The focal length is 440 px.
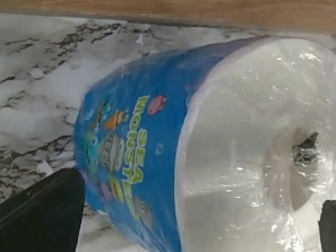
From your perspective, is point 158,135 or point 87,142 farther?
point 87,142

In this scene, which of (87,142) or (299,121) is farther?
(87,142)

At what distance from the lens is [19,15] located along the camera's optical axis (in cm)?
21.8

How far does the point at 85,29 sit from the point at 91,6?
0.017 meters

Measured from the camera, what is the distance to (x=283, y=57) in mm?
168

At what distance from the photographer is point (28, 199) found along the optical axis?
0.414 ft

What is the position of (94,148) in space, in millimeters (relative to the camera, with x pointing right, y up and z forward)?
(-34, -11, 210)

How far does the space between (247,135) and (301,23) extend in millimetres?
172

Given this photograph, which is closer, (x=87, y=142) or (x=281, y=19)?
(x=87, y=142)

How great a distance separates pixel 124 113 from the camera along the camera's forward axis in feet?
0.624

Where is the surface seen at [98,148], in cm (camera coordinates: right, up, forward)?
(-3.2, -1.1, 20.6)

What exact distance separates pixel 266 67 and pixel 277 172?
0.135 ft

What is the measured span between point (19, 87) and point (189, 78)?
97mm

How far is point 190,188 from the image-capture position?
15.4 cm

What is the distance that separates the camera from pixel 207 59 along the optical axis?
168 millimetres

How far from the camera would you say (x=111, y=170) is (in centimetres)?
19.3

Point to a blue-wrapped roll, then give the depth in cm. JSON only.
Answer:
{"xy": [223, 178], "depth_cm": 15.9}

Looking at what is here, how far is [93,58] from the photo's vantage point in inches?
9.38
